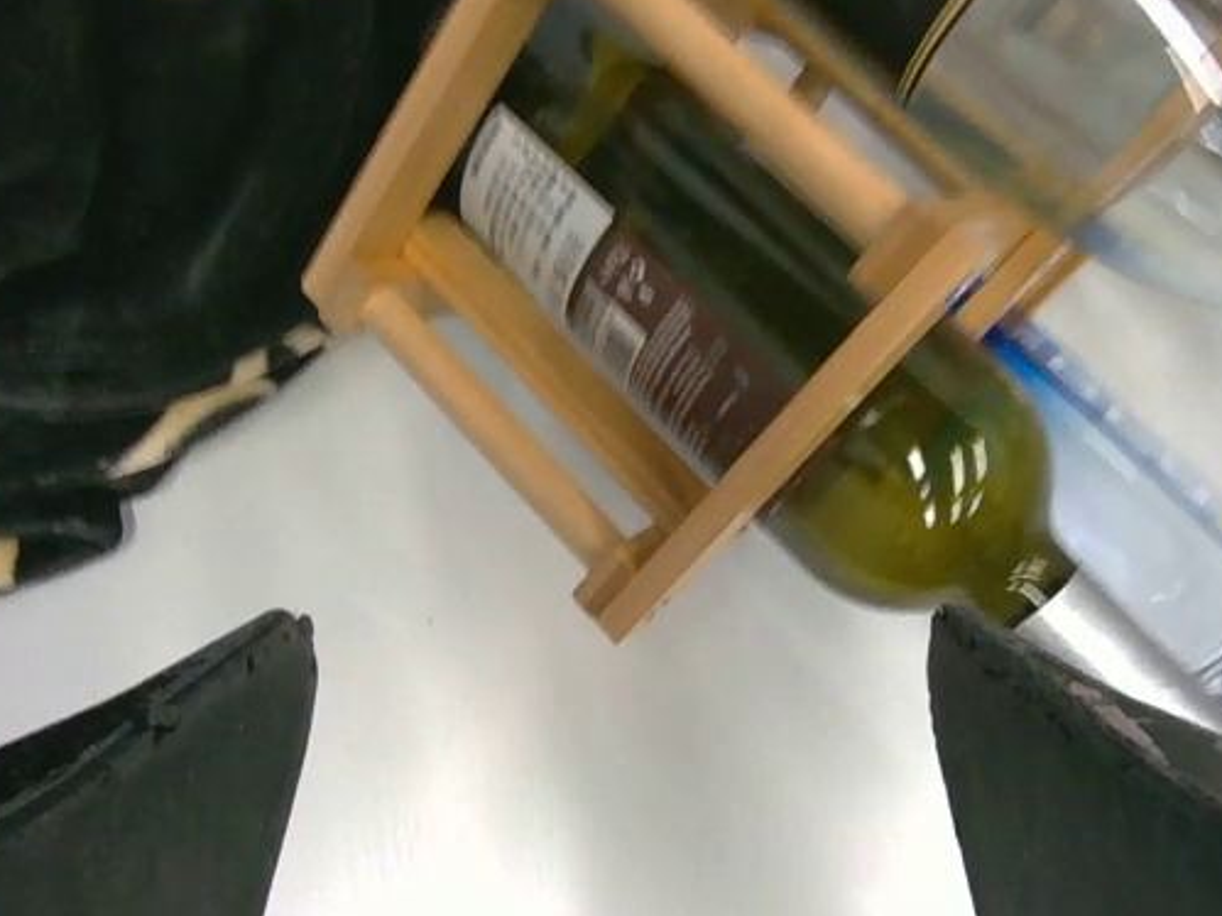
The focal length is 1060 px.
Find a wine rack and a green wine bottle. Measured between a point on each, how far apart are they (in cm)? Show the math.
Wine rack: at (400, 268), depth ~ 28.5 cm
Green wine bottle: at (637, 221), depth ~ 26.7 cm
Difference across the image ~ 6.4 cm
Depth difference = 28.5 - 26.7 = 1.8 cm
Straight-line distance = sqrt(difference across the image**2 + depth difference**2) = sqrt(6.4**2 + 1.8**2) = 6.6 cm
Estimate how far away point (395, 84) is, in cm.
34.4
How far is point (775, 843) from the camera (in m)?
0.391
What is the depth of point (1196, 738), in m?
0.096
